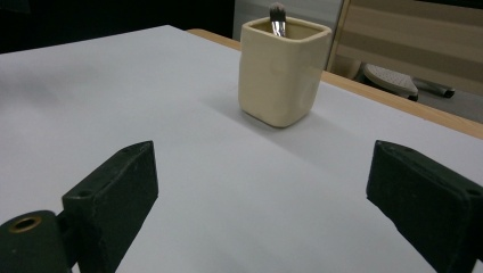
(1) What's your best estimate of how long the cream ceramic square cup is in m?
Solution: 0.134 metres
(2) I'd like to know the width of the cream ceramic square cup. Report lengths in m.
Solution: 0.092 metres
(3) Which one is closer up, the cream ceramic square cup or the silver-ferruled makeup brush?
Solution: the cream ceramic square cup
